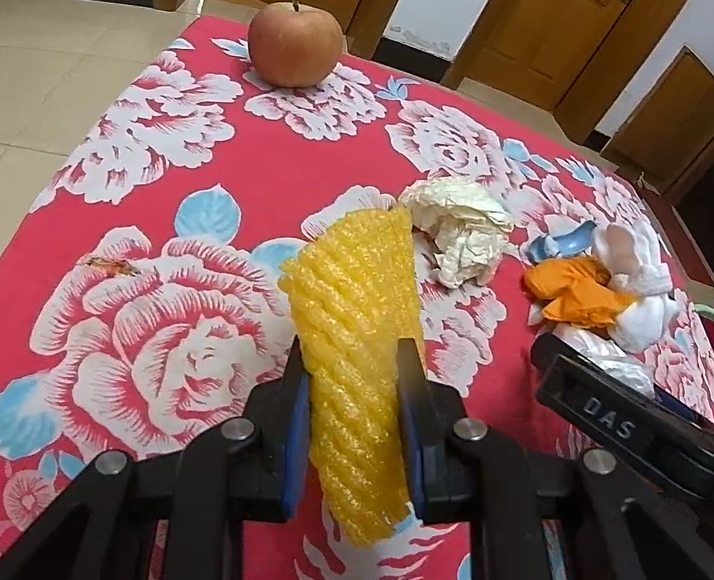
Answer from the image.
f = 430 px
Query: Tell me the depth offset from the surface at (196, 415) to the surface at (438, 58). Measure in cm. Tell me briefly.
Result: About 152.3 cm further away.
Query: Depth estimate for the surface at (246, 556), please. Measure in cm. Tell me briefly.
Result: Its depth is about 12.0 cm.
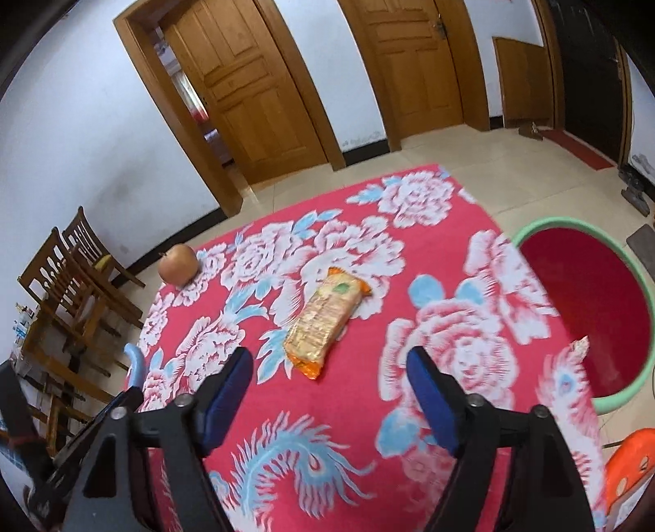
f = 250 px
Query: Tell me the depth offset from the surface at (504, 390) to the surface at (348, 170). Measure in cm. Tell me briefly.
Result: About 150.9 cm further away.
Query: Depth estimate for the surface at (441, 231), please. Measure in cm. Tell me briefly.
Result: Its depth is about 25.8 cm.
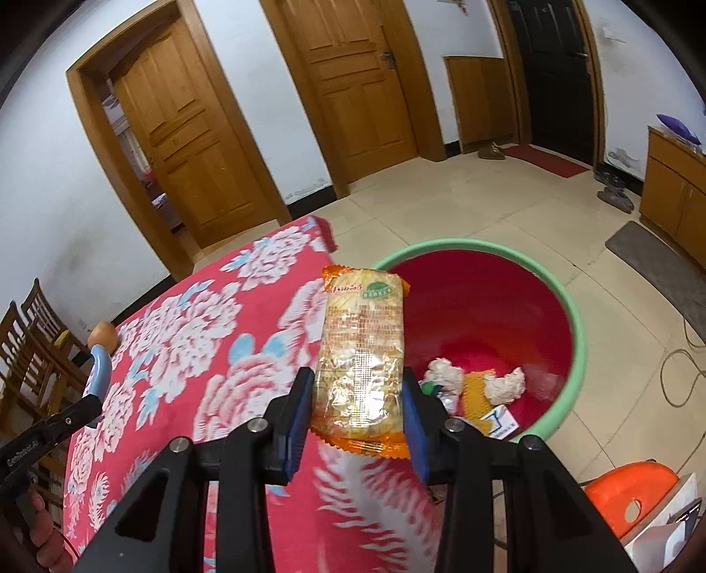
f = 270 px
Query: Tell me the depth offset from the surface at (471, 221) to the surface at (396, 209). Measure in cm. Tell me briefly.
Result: About 27.6 cm further away.
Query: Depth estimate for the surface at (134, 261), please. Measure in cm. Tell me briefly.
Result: Its depth is about 145.3 cm.
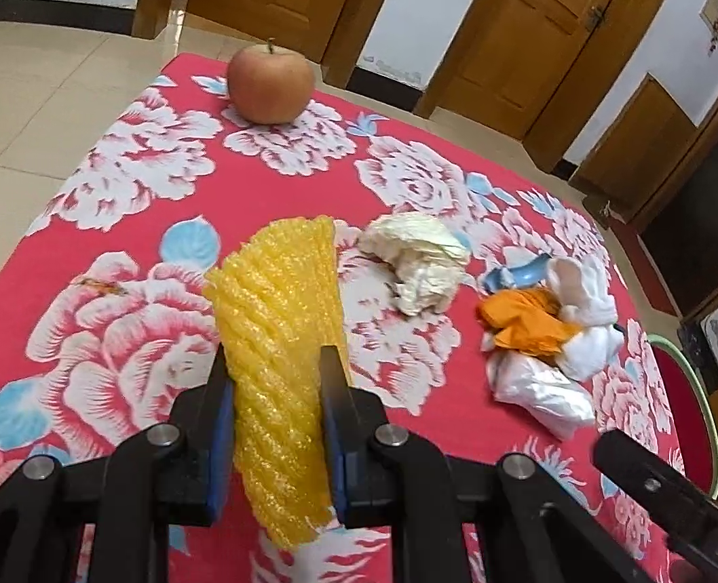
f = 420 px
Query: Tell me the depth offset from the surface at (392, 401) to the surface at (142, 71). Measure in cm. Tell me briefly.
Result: About 100.7 cm further away.
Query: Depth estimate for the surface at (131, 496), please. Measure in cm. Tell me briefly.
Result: Its depth is about 5.7 cm.
